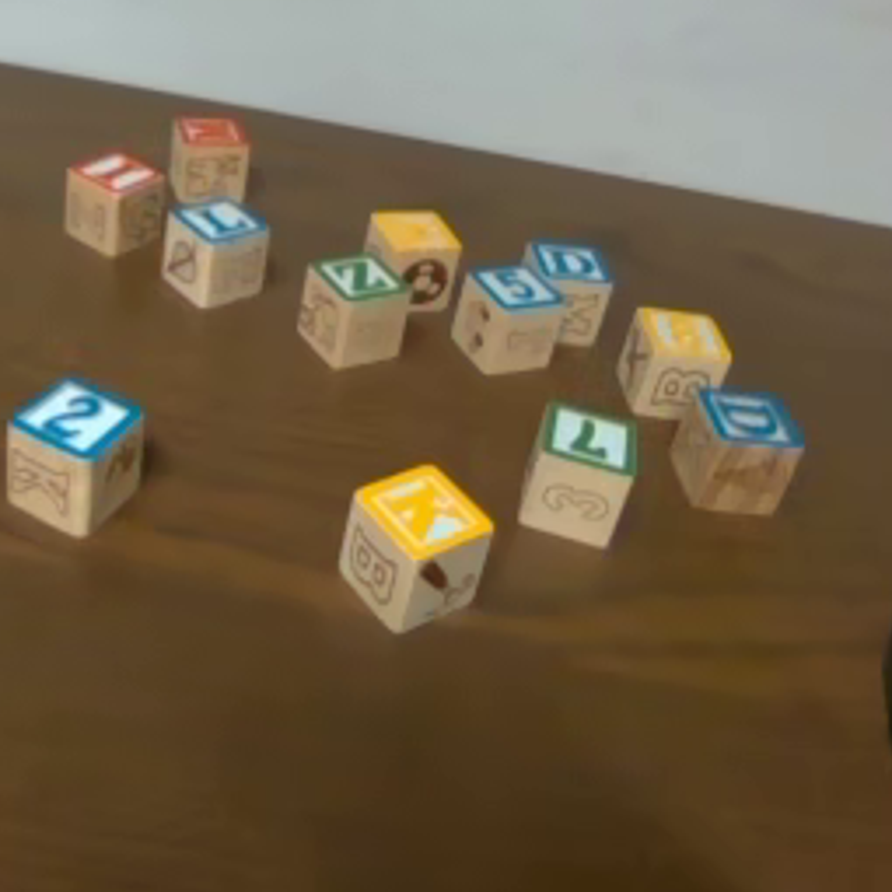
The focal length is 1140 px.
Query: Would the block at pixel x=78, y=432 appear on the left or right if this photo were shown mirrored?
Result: right
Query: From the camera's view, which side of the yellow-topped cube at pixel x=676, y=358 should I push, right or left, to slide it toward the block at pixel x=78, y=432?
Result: right
